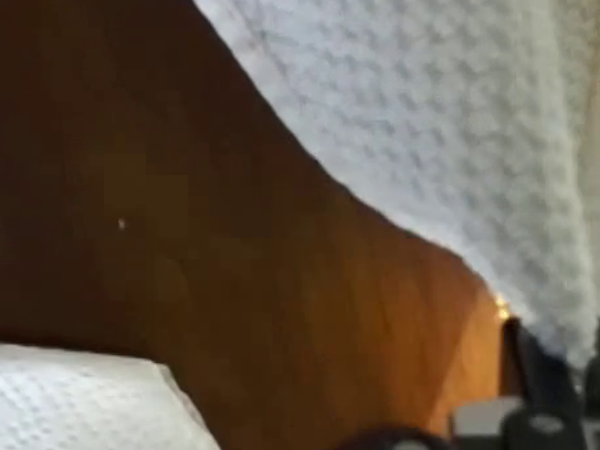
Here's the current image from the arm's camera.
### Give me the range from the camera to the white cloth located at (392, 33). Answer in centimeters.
~16.1 cm

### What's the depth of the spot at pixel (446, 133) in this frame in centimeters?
~16.2 cm

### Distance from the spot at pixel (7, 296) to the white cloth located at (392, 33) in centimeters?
~12.5 cm

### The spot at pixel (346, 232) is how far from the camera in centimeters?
~22.1 cm

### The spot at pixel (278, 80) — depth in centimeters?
~18.0 cm

